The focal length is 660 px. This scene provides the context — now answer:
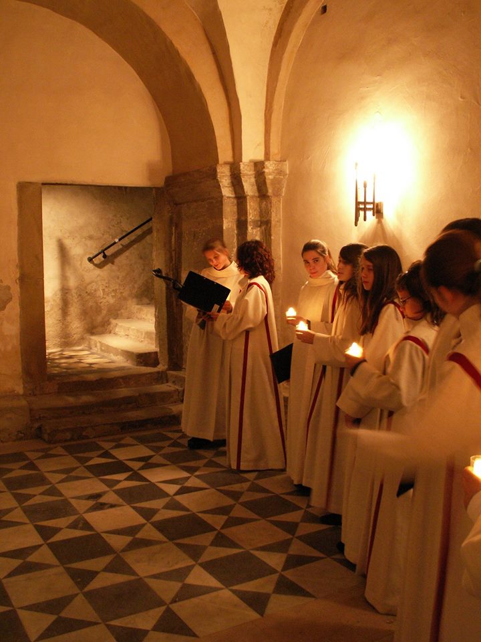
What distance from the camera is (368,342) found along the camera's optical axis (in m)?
3.41

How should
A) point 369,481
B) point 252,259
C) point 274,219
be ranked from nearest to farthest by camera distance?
point 369,481, point 252,259, point 274,219

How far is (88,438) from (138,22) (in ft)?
12.6

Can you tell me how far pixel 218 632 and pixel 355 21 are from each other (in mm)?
4191

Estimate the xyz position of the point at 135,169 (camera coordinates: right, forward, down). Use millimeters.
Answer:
(-1083, 6812, -1568)

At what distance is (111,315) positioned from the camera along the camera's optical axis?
9875mm

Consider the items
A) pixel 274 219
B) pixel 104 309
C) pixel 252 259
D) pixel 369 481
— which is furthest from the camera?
pixel 104 309

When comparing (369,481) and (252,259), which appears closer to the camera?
(369,481)

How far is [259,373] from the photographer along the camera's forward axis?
5.18m

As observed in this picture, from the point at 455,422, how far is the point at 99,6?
541 cm

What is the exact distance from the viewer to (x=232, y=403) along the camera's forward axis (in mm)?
5234

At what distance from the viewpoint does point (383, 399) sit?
291 centimetres

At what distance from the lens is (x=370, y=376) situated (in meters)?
2.94

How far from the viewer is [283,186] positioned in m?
5.94

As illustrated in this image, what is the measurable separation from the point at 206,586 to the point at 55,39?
17.1 ft

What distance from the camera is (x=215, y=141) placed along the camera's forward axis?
616 cm

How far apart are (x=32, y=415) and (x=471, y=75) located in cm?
468

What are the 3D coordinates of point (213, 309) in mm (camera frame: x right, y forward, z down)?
(-229, 5555, -99)

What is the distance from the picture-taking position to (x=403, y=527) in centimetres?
306

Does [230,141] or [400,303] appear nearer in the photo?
[400,303]

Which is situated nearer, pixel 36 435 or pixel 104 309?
pixel 36 435

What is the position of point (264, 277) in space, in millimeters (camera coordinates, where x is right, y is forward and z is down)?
(191, 5141, -337)

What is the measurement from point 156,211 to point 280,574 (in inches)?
186
